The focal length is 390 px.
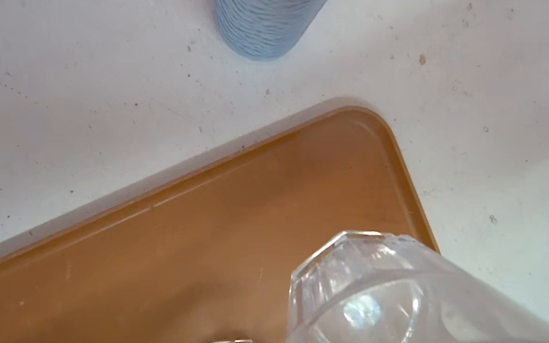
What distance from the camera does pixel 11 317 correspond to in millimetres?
237

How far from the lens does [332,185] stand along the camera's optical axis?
292 mm

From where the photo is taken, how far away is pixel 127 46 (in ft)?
0.912

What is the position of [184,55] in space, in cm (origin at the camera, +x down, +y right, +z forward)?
(-7.6, -6.5, 28.5)

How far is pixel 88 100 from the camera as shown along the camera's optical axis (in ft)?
0.879

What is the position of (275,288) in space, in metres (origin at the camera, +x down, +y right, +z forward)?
(0.080, 0.001, 0.273)

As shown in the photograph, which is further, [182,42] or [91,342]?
[182,42]

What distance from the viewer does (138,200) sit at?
25.5 cm

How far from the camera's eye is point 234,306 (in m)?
0.265

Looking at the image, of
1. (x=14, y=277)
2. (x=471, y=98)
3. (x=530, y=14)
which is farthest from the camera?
(x=530, y=14)

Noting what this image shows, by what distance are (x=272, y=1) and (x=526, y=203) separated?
0.879 ft

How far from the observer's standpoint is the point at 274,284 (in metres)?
0.273

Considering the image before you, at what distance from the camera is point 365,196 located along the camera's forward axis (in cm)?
29.6

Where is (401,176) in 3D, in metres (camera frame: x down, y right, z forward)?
(0.005, 0.097, 0.299)

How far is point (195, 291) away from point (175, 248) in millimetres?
31

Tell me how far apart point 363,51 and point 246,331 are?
0.717 feet

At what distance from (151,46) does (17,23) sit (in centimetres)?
8.6

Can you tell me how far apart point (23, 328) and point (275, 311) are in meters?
0.166

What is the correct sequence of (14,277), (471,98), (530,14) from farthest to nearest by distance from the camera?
(530,14) > (471,98) > (14,277)

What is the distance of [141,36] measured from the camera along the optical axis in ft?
0.921

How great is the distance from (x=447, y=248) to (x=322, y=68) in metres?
0.166

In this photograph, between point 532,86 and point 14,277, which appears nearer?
point 14,277
